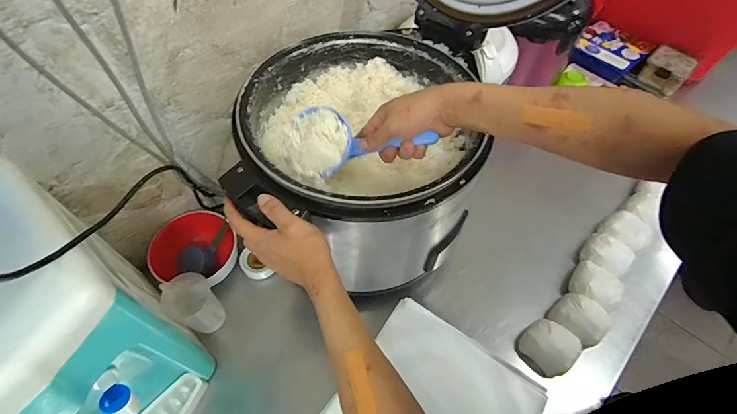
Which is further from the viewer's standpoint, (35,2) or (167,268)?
(167,268)

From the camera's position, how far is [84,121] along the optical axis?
50.7 cm

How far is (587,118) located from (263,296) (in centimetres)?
75.4

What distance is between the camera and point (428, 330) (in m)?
0.667

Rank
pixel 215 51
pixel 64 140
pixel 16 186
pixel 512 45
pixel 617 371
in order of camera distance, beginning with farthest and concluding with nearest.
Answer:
1. pixel 512 45
2. pixel 617 371
3. pixel 215 51
4. pixel 64 140
5. pixel 16 186

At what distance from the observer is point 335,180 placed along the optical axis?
59.4cm

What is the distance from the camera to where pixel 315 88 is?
66.7 centimetres

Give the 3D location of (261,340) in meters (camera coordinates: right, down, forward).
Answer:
(-0.239, 0.298, 0.857)

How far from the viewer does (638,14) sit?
1.053m

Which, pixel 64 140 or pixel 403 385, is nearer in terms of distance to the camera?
pixel 403 385

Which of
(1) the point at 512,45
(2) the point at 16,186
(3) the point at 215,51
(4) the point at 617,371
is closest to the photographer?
(2) the point at 16,186

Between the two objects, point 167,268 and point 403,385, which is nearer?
point 403,385

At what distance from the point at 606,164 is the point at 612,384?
439 millimetres

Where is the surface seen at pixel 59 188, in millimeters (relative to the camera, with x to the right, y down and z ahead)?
(-419, -25, 521)

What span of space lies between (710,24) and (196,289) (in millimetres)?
1353

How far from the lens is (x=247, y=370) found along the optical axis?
802 millimetres

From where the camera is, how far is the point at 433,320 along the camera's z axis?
67.4 centimetres

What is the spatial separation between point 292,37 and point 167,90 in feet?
0.748

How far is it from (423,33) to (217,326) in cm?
61.3

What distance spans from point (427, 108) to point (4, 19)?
1.491ft

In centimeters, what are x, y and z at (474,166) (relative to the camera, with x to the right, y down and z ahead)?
(13.8, -5.2, 49.7)

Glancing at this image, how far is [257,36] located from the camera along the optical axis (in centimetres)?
61.1

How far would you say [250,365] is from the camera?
0.812 metres
